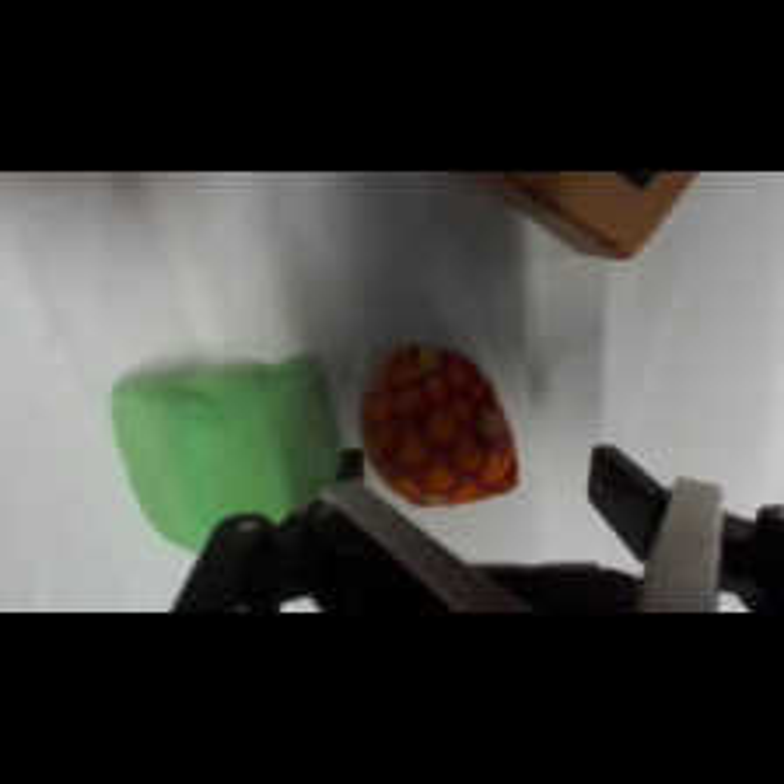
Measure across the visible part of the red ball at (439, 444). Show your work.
Real size ≈ 6.8 cm
Edges: (406, 345), (458, 501)
Apparent size = √((458 - 406)² + (501 - 345)²) = 164 px
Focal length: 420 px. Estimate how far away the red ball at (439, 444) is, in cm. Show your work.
Distance from the camera = focal length × real size / apparent size = 420 × 6.8 / 164 = 17.4 cm
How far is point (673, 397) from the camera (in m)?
0.208
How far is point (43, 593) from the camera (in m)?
0.244
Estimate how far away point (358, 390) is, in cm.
20.4
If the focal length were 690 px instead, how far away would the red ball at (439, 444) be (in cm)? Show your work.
Distance from the camera = focal length × real size / apparent size = 690 × 6.8 / 164 = 28.6 cm
